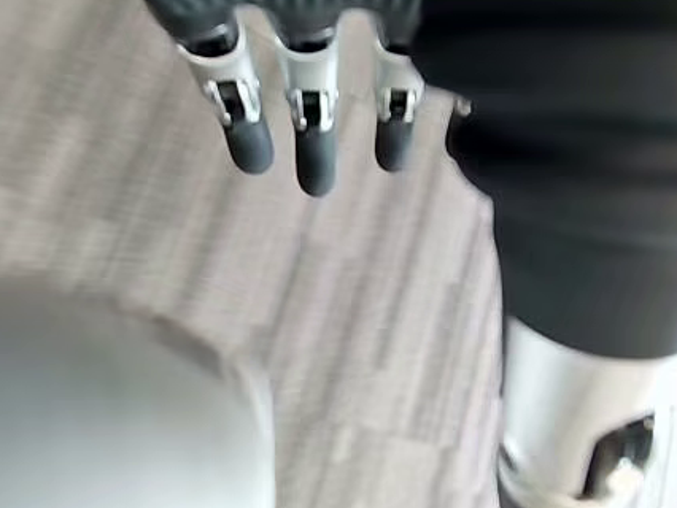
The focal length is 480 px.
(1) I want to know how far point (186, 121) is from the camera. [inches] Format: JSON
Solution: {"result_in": 25}
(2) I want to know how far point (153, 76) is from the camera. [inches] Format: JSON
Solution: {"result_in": 24}
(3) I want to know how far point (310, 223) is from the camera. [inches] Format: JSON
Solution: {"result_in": 29}
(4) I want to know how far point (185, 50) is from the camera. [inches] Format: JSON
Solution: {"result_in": 5}
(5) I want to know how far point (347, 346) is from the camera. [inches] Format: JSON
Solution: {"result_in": 30}
